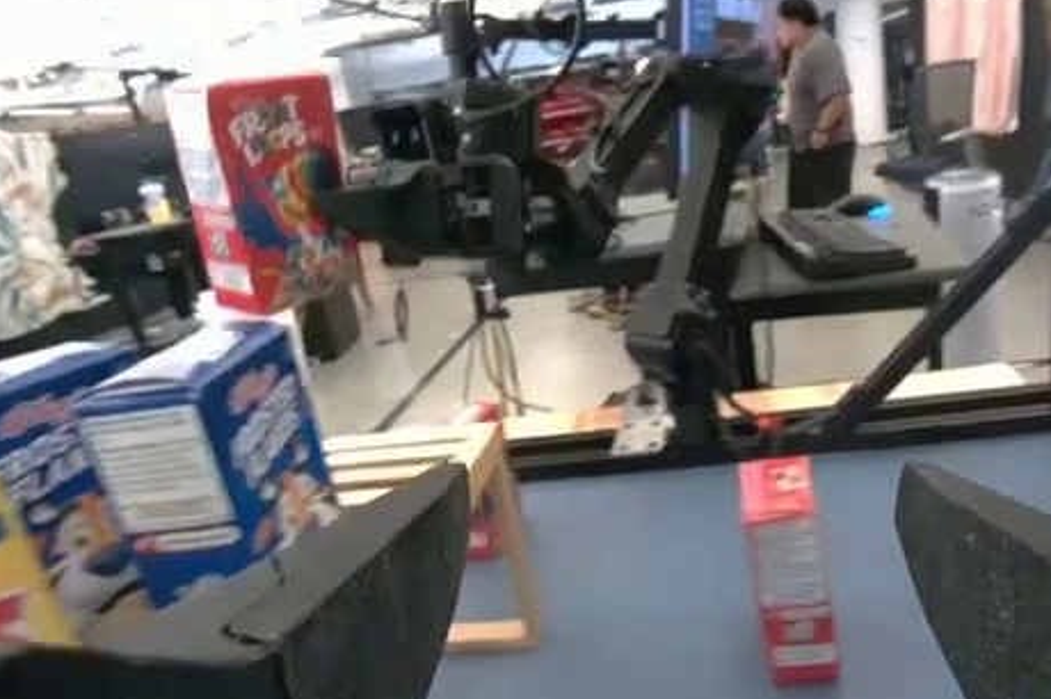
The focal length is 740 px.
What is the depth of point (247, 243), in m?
0.382
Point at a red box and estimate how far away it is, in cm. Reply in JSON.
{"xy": [777, 487], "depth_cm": 43.5}
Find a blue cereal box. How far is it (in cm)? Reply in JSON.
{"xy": [197, 426], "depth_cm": 22.8}
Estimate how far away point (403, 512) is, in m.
0.086
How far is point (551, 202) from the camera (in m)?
0.572
